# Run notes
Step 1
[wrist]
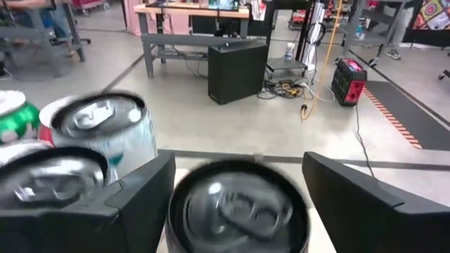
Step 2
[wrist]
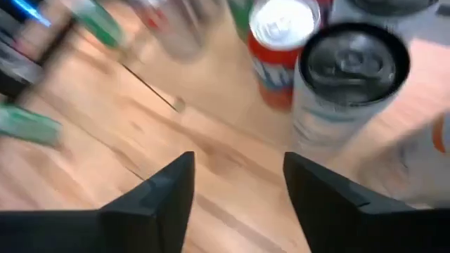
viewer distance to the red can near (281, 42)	0.5ft.
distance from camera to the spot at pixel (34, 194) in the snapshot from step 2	1.6ft.
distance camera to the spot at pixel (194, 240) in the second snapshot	1.3ft.
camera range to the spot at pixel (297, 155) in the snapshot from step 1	6.0ft.
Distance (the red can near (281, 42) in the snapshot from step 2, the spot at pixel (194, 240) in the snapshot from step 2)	1.2ft.
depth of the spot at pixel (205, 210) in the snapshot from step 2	1.3ft.
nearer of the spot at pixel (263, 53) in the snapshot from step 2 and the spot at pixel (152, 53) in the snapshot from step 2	The spot at pixel (263, 53) in the snapshot from step 2.
